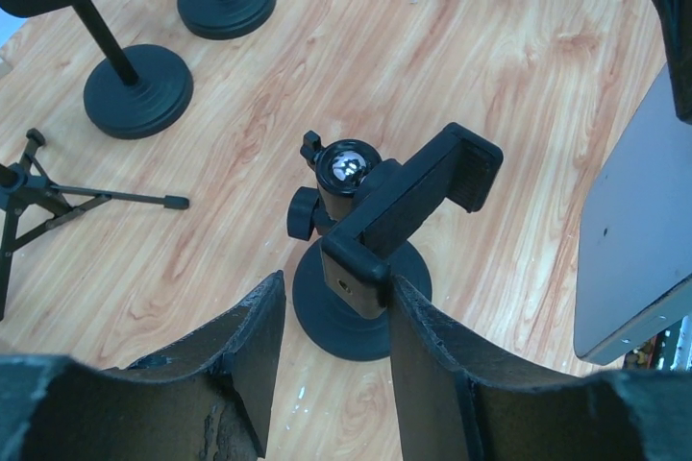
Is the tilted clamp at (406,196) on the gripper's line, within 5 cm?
Yes
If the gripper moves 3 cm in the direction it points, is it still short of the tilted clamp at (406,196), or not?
No
